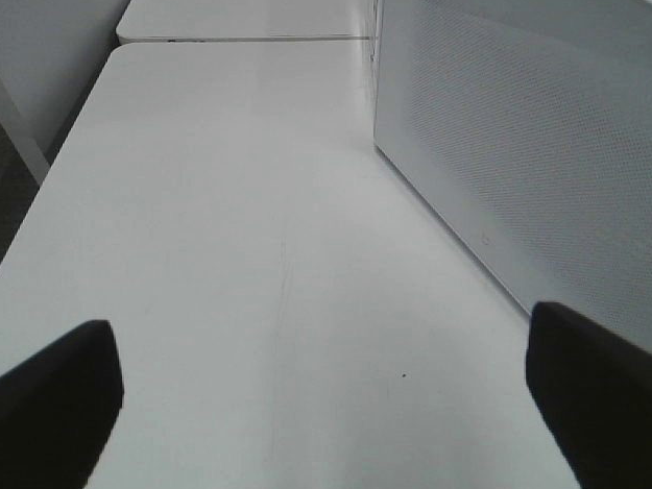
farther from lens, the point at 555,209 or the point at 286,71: The point at 286,71.
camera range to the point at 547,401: 0.115 metres.
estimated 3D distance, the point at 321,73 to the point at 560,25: 0.397 metres.
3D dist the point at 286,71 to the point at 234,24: 0.146 metres.
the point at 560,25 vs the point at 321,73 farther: The point at 321,73.
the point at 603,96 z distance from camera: 0.275 metres.
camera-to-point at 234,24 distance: 0.726 metres.
